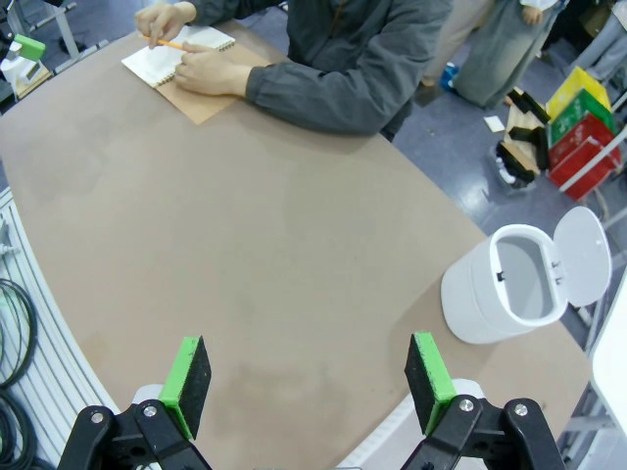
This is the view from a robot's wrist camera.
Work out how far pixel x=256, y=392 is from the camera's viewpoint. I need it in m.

Pixel x=256, y=392 sits about 0.418 m away.

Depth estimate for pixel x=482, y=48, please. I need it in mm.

Around 1579 mm.

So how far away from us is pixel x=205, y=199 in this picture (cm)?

About 51.2 cm.

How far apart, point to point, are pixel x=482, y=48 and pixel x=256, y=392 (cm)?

Best guess: 197.5 cm.

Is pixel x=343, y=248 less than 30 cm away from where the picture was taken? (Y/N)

N

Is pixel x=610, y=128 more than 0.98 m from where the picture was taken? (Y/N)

Y

